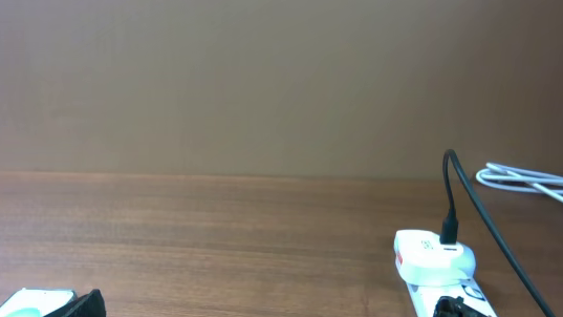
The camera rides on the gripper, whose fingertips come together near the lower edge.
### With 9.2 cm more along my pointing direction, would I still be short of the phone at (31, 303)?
yes

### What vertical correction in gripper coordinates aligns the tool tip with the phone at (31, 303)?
It's 18.0 cm down.

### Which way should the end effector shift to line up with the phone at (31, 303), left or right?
My answer: left.

